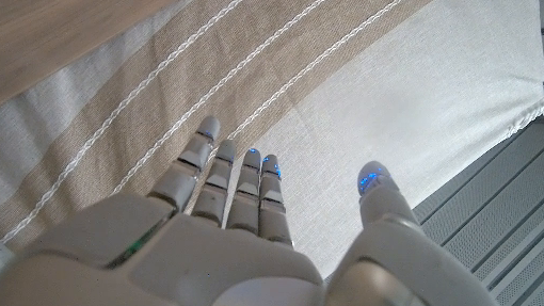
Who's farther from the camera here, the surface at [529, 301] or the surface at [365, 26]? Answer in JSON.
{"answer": "surface at [529, 301]"}
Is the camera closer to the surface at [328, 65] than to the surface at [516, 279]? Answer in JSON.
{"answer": true}
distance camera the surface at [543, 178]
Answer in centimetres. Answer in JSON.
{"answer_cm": 142.4}
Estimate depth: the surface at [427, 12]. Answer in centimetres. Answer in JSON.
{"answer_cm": 71.8}
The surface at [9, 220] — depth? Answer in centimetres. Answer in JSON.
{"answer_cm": 48.4}
